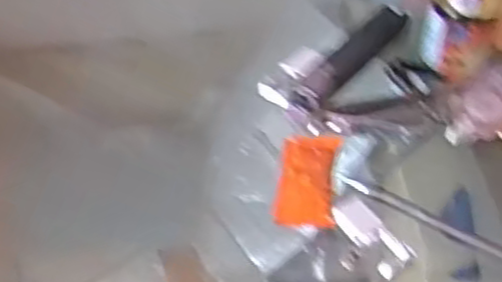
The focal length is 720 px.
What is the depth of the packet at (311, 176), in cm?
48.2
